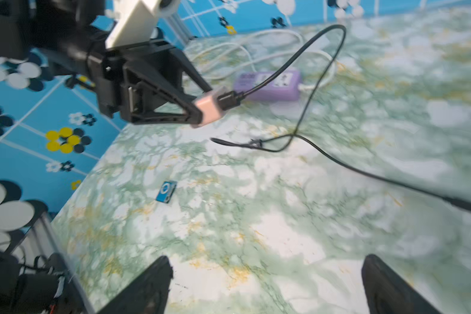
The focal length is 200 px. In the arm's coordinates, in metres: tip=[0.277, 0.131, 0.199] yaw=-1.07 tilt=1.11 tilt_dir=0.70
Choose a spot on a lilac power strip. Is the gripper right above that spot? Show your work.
Lilac power strip: pixel (281, 89)
Going straight down, the gripper lands at: (319, 290)
Gap right in the image ≈ -0.023 m
Gap up in the image ≈ 0.311 m
Image right, in the arm's axes = (cos(yaw), sin(yaw)) = (cos(-1.07), sin(-1.07)) = (0.480, -0.877)
Image up, in the arm's axes = (-sin(yaw), cos(yaw)) = (0.877, 0.480)
Move = gap right * image right + gap up * image up = -0.023 * (0.480, -0.877) + 0.311 * (0.877, 0.480) = (0.262, 0.169) m
Target = tip + move = (0.277, 0.131) + (0.262, 0.169) = (0.539, 0.300) m
Distance to move = sqrt(0.262^2 + 0.169^2) = 0.312 m
Lined up (within 0.02 m)? 0.312 >= 0.02, so no
